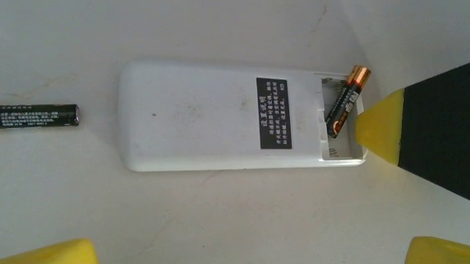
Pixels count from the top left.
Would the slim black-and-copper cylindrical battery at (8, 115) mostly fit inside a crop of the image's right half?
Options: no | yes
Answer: no
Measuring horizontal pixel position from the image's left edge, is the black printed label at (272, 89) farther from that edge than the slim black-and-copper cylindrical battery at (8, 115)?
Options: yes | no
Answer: yes
